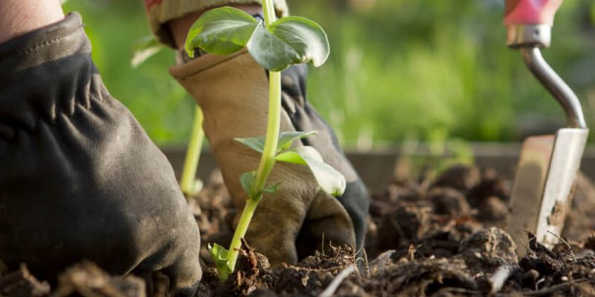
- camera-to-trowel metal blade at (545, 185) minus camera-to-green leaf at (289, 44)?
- Roughly 23.1 cm farther from the camera.
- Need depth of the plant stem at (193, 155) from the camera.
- It's about 108.0 cm away.
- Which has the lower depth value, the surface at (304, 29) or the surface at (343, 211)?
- The surface at (304, 29) is in front.
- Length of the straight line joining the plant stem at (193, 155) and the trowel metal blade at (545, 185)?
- That's roughly 33.0 cm.
